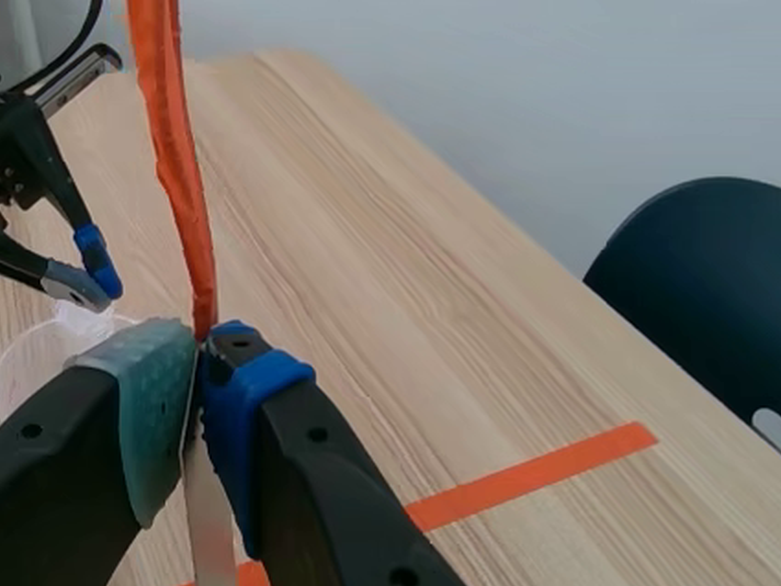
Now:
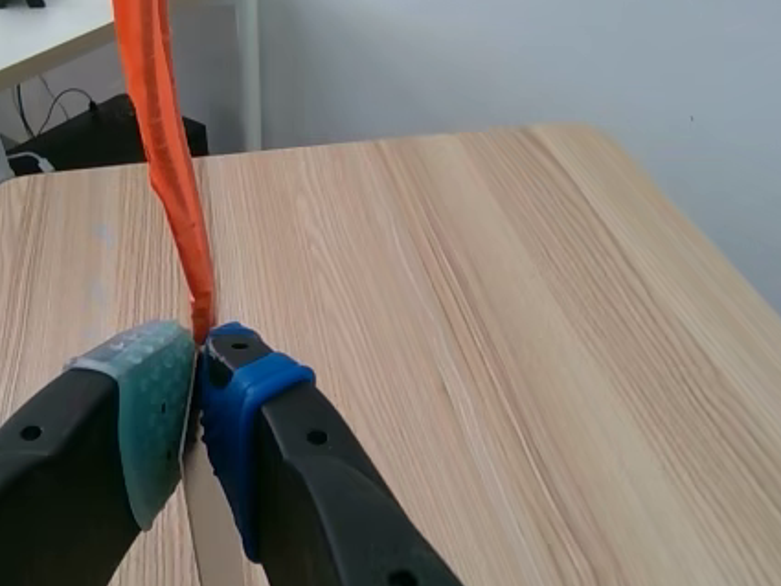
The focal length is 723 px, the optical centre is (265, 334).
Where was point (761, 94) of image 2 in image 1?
[423, 21]
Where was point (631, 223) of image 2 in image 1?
[326, 104]
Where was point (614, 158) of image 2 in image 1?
[316, 67]
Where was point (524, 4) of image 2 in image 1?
out of view
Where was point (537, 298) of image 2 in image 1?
[258, 155]
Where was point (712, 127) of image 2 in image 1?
[398, 51]
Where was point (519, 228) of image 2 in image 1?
[245, 116]
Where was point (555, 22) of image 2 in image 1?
out of view
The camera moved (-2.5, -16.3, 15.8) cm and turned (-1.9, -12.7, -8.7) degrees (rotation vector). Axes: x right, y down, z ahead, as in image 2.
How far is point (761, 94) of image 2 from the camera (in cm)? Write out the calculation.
In image 1: (423, 21)
Lens distortion: too large to triangulate
Depth by eye ~ 74.9 cm
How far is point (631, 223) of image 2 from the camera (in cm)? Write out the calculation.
In image 1: (326, 104)
Lens distortion: small
Corrected for the turn = (326, 104) rotated by (1.9, 12.7, 8.7) degrees = (533, 90)
Disparity in y = 90 - 223 = -133 px
Pixels from centre = 90 - 334 = -244 px
Depth = (focal length * move down - pixels from centre * move ahead) / disparity = (723 * (-16.3) - (-244) * 15.8) / (-133) = (-11784.9 - (-3855.2)) / (-133) = -7929.7 / (-133) = 59.6 cm
